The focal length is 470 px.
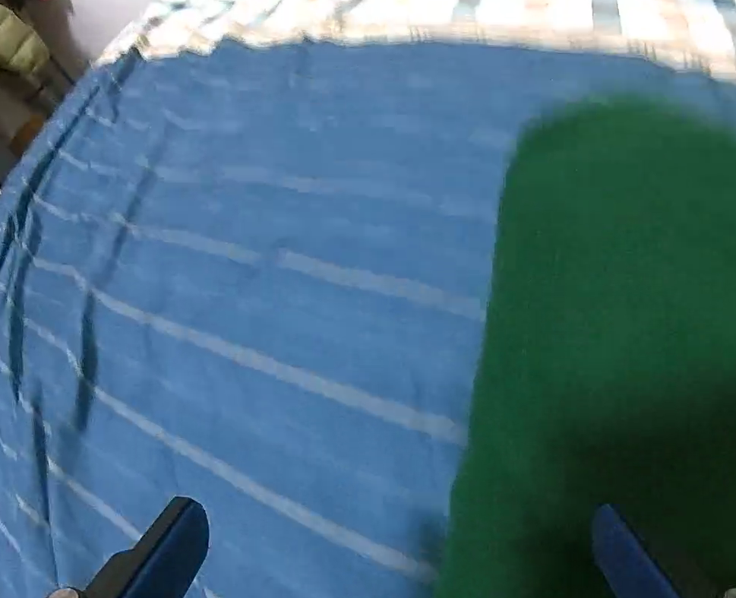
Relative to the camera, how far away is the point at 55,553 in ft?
0.800

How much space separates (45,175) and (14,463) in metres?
0.393

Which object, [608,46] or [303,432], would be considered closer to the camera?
[303,432]

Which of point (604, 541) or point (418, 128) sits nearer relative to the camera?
point (604, 541)

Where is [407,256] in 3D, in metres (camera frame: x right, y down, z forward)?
(0.024, -0.026, 0.284)

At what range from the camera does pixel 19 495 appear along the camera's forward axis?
0.283 metres

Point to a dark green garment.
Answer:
(715,380)

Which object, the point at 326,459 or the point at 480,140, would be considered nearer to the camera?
the point at 326,459

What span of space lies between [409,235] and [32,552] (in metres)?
0.374

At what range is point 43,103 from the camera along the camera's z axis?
1476 mm

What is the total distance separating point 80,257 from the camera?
0.404 meters

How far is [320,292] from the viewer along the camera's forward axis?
0.289 m

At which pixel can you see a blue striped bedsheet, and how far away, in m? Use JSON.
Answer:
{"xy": [244, 304], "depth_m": 0.304}

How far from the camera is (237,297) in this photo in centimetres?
30.9

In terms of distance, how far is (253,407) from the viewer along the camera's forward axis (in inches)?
10.20

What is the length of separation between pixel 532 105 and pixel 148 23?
720 mm

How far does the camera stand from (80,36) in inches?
50.34

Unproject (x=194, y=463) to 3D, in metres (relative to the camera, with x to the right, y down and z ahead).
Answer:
(-0.106, 0.095, 0.252)

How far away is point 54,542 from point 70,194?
0.396 metres
